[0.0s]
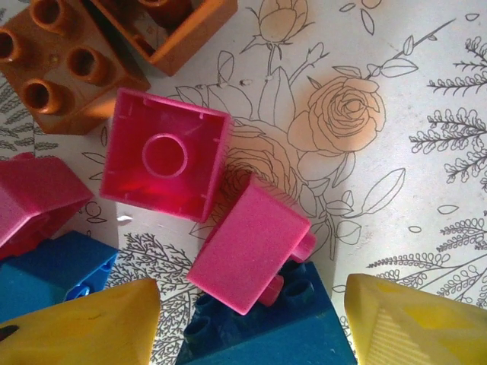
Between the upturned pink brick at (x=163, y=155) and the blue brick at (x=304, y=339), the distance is 6.4 cm.
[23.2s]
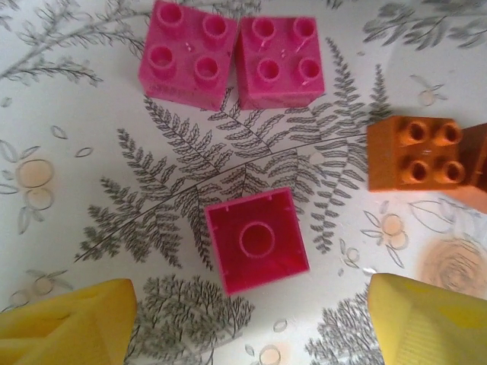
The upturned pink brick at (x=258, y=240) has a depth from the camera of 10.8 cm.
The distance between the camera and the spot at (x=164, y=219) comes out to 12.2 cm.
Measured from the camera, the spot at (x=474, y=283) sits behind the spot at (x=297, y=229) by 3.8 cm.
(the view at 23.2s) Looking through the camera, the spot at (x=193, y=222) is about 12.4 cm away.
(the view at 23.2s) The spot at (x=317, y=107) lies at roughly 13.7 cm from the camera.
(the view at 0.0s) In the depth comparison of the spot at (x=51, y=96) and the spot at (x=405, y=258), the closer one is the spot at (x=51, y=96).
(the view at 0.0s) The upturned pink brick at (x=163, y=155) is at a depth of 8.6 cm.
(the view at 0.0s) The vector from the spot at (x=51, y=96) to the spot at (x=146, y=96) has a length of 2.6 cm.
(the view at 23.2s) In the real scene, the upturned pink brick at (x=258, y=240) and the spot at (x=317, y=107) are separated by 6.9 cm, point to point.
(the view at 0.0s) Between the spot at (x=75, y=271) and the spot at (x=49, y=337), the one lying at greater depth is the spot at (x=75, y=271).
